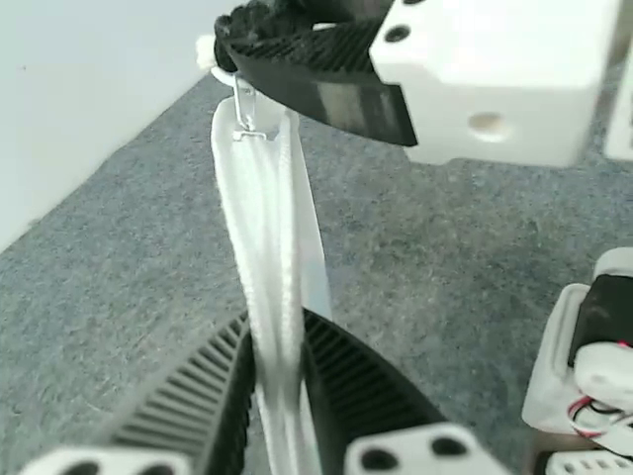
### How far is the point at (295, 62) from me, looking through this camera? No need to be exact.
approx. 5in

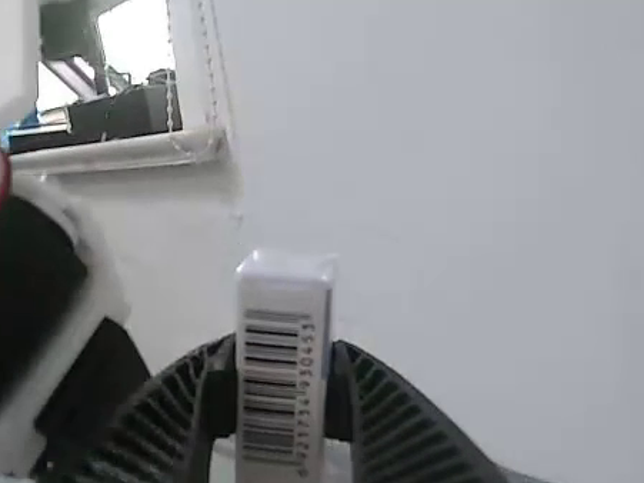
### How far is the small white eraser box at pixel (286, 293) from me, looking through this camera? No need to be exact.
approx. 5in

